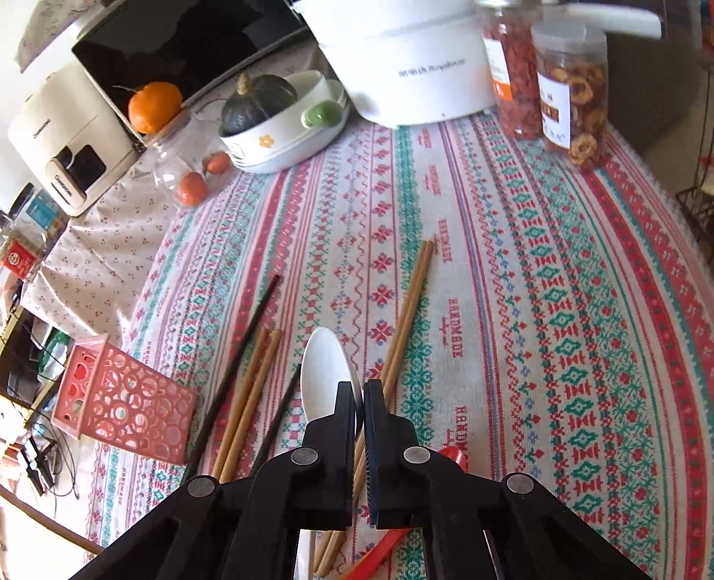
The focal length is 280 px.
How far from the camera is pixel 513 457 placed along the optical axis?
145 millimetres

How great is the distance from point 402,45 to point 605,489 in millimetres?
359

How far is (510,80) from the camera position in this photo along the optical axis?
21.5 centimetres

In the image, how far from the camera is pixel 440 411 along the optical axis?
0.176m

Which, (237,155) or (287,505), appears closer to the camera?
(287,505)

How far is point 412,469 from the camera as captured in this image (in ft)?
0.239

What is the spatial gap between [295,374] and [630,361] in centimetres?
21.8

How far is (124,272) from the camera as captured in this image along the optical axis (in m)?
0.610

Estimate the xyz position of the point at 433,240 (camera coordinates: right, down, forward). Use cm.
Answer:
(5.7, -4.5, 24.3)

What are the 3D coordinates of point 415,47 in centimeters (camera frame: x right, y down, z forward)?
(5.1, -22.8, 23.0)

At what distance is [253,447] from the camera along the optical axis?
207mm

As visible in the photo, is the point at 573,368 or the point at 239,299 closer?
the point at 573,368

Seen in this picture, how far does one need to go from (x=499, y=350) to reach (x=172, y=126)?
1.534 ft

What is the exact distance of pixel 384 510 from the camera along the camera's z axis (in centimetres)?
6.4

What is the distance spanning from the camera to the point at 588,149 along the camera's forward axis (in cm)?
20.1

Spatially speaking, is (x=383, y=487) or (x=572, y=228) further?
(x=572, y=228)

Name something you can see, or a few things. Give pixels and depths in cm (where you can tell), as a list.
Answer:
- red spoon (452, 453)
- pink basket (122, 406): 18.1 cm
- white spoon (323, 372)

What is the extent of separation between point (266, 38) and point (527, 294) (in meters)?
0.570
